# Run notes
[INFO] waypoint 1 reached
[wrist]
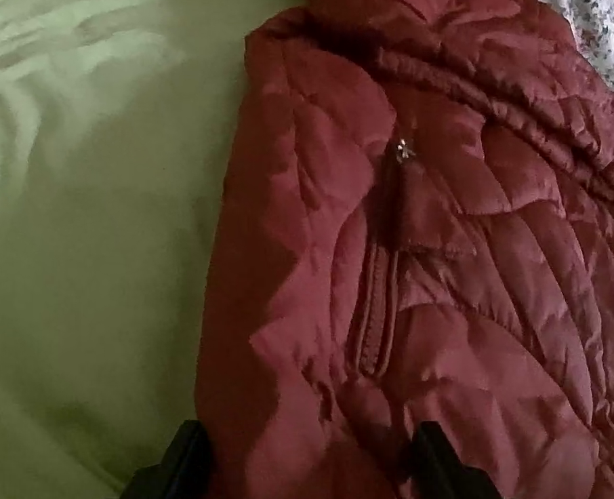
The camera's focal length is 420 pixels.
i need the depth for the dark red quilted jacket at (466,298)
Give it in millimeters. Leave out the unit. 173
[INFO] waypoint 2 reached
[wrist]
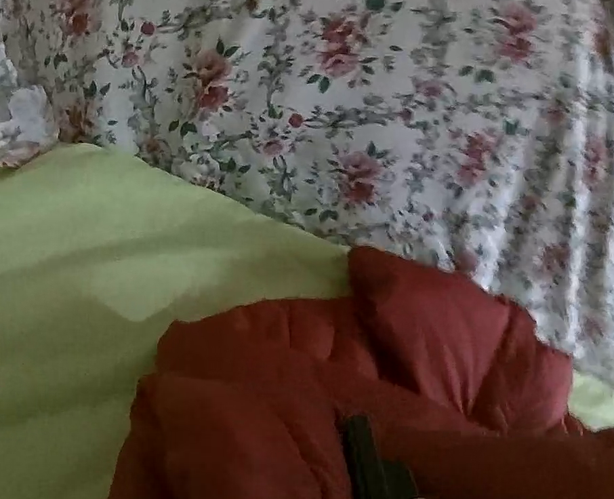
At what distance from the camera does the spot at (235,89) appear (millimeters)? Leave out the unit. 313
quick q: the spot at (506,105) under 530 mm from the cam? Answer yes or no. Yes.
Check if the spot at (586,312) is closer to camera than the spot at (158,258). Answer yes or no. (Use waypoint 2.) No.
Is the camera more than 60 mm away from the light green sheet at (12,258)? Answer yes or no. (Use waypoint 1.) Yes.
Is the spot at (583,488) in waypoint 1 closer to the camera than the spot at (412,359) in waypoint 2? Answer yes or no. Yes.
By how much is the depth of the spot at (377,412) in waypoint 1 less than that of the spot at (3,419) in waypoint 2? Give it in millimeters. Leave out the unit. 67
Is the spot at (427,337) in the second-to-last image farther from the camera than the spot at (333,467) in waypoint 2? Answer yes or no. Yes.
